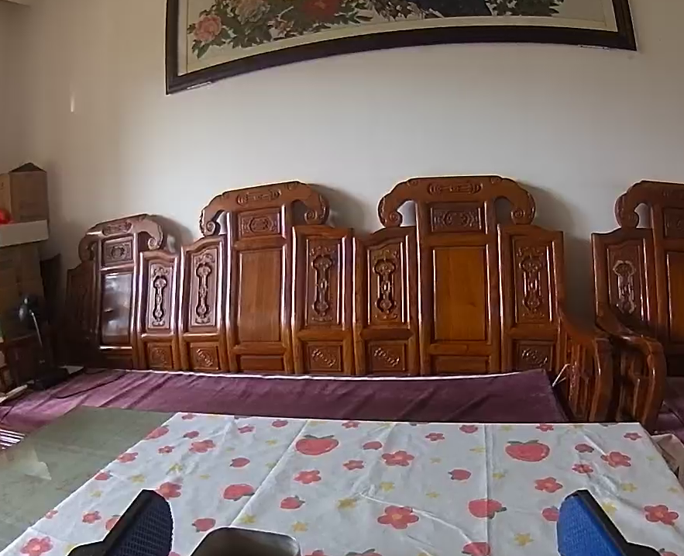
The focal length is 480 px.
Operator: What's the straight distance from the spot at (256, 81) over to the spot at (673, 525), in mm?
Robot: 1850 mm
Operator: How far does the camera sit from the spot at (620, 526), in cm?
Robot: 49.5 cm
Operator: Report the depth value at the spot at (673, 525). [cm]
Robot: 46.5 cm
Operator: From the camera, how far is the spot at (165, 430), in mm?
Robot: 948 mm
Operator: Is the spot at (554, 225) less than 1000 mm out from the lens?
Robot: No
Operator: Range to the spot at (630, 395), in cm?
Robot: 99.5 cm
